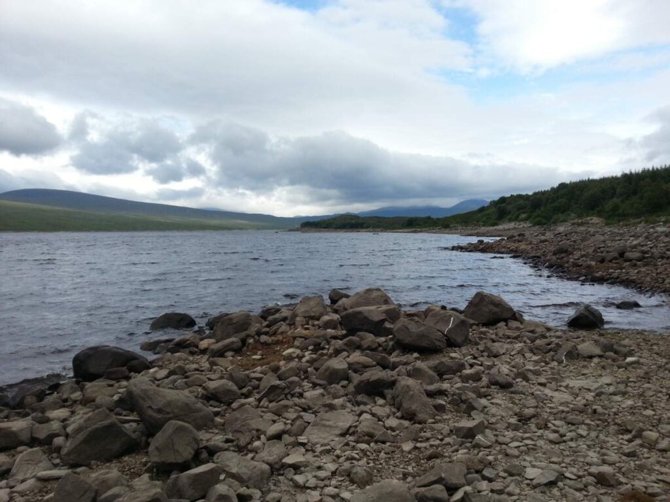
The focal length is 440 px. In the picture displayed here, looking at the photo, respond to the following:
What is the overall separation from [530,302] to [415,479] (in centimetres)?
1608

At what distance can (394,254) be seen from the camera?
167 feet

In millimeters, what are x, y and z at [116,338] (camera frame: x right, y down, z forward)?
(-7534, 3038, 15242)

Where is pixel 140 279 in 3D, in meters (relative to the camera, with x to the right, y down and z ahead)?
(-13.81, 2.02, 31.31)

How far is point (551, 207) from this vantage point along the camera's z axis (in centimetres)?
7775

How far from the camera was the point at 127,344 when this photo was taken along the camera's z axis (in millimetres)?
14570

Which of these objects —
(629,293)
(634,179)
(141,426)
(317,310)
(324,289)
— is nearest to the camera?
(141,426)

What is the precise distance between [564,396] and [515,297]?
46.2 feet

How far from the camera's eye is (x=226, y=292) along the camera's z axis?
82.3 feet

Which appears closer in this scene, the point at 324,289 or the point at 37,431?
the point at 37,431

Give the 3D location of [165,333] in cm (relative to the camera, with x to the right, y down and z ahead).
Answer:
(-598, 290, 1561)

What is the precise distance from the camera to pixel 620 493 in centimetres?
477

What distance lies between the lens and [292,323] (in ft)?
47.1

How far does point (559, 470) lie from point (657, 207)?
2152 inches

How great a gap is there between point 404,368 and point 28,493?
636 cm

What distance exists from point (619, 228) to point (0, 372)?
4823 centimetres

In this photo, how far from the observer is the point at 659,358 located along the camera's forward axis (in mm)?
9609

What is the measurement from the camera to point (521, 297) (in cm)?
2083

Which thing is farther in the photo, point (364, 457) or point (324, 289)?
point (324, 289)

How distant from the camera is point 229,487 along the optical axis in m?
5.01

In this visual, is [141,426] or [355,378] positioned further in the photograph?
[355,378]

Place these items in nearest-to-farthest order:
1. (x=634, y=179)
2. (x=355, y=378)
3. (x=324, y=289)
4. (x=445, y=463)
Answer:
(x=445, y=463) → (x=355, y=378) → (x=324, y=289) → (x=634, y=179)

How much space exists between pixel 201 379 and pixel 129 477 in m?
3.55
